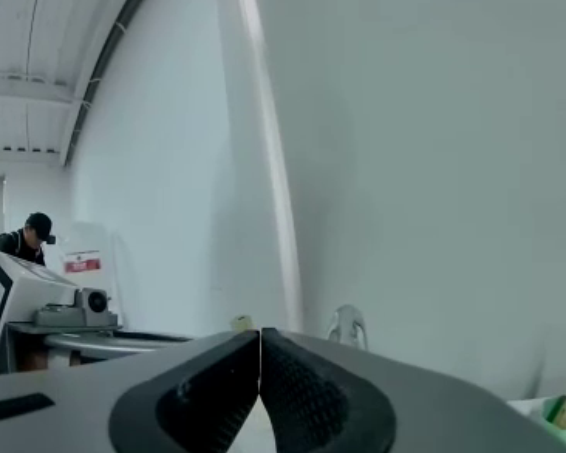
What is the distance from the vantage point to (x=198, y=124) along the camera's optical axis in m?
0.568

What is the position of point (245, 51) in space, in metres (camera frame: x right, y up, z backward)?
(-0.104, 0.516, -0.581)

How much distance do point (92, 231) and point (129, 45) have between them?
1.139m

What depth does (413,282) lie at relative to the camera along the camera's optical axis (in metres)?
0.434

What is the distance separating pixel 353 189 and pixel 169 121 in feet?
2.014

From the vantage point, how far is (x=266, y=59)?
2.038 ft

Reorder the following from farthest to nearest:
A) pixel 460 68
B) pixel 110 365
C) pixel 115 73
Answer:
1. pixel 115 73
2. pixel 460 68
3. pixel 110 365

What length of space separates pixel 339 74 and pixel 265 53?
11.37 inches

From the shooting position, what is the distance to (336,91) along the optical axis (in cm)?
50.6

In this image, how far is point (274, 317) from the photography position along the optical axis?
0.542 m

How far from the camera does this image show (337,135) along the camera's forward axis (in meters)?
0.513

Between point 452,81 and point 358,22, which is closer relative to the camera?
point 452,81

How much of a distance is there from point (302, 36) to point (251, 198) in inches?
19.24

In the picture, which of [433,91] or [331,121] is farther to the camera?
[331,121]

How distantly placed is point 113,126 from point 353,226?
140.3 cm

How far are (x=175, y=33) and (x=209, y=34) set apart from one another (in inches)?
11.21

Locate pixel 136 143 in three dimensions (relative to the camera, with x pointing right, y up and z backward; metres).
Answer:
(-0.622, 0.356, -0.851)

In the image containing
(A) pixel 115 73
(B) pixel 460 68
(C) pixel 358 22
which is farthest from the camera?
(A) pixel 115 73

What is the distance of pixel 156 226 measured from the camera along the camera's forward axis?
2.434ft

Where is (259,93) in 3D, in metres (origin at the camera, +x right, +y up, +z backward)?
(-0.064, 0.379, -0.605)

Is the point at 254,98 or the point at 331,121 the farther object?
the point at 254,98

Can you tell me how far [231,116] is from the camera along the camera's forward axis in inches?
19.78

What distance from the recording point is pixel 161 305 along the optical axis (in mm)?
758
